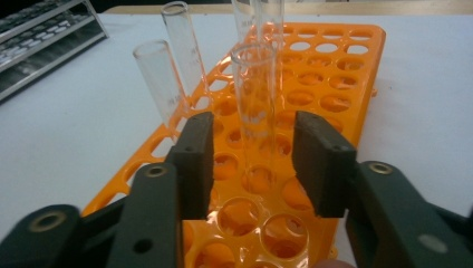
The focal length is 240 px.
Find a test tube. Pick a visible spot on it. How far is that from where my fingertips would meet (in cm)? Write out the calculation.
Where the fingertips would meet: at (255, 148), depth ~ 11.2 cm
Test tube: at (152, 54), depth ~ 9.8 cm
Ahead = object depth - fingertip depth = 9.8 - 11.2 = -1.4 cm
Right of the fingertips ~ -4.3 cm
Down from the fingertips ~ -3.9 cm
Straight-line distance = sqrt(ahead**2 + right**2 + down**2) = sqrt((-1.4)**2 + (-4.3)**2 + (-3.9)**2) = 6.0 cm
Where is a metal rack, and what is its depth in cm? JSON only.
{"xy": [48, 31], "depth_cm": 38.4}
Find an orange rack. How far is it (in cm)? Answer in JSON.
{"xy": [261, 231], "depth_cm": 10.5}
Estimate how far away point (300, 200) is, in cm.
11.3
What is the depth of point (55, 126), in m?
0.284
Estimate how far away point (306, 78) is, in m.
0.177
